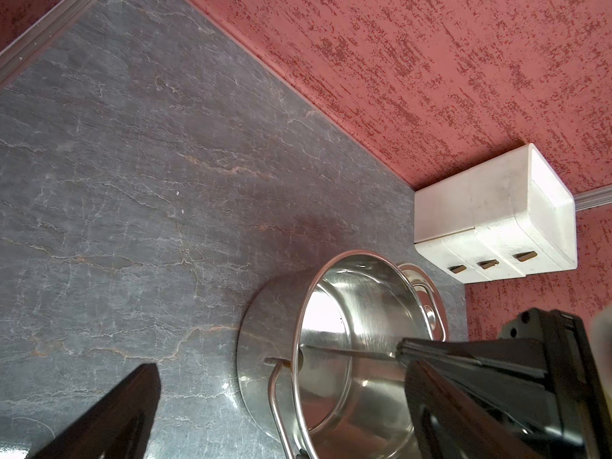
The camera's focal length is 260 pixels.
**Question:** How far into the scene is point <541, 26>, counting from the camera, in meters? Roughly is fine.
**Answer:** 0.49 meters.

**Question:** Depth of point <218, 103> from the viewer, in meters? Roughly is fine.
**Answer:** 0.48 meters.

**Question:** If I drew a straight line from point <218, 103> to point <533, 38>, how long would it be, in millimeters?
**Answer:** 582 millimeters.

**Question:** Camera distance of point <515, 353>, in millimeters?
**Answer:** 175 millimeters.

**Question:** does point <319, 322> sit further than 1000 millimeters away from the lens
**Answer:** No.

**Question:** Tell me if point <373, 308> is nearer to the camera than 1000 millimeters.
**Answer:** Yes.

